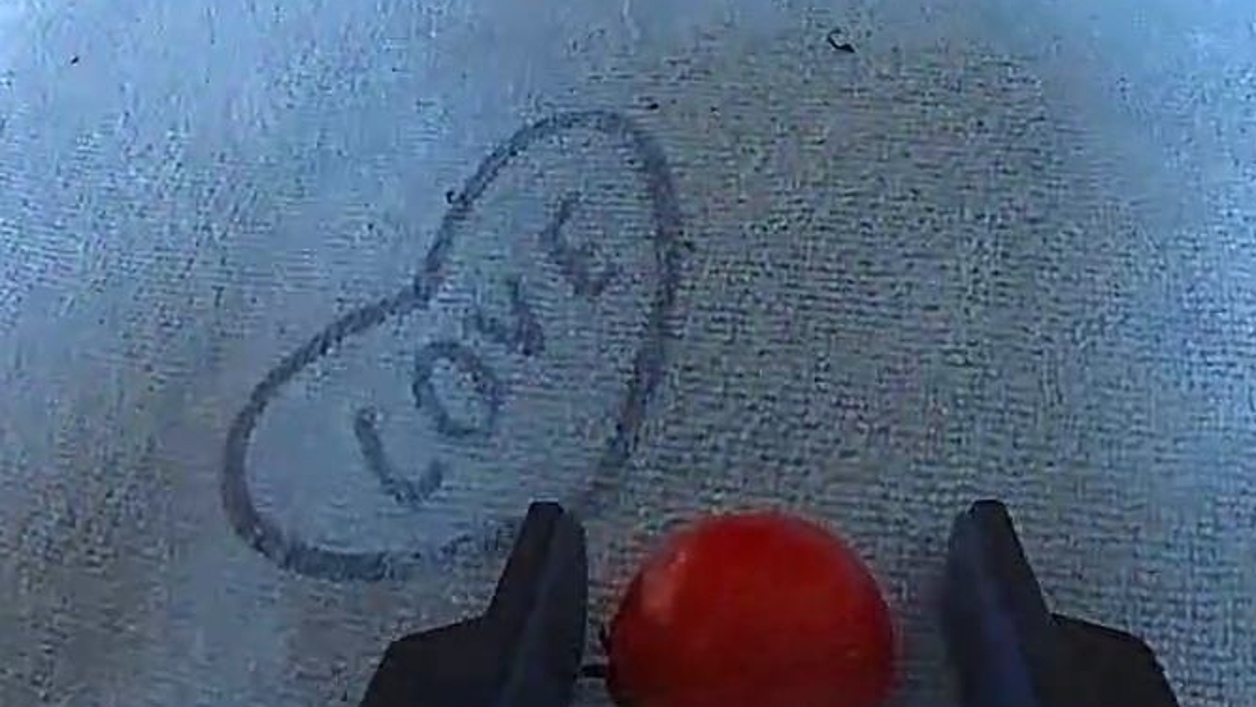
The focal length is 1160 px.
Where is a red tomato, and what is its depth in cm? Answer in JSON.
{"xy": [753, 641], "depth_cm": 10.6}
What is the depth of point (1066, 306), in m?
0.147
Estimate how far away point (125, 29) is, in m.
0.217
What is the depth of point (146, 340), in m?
0.163
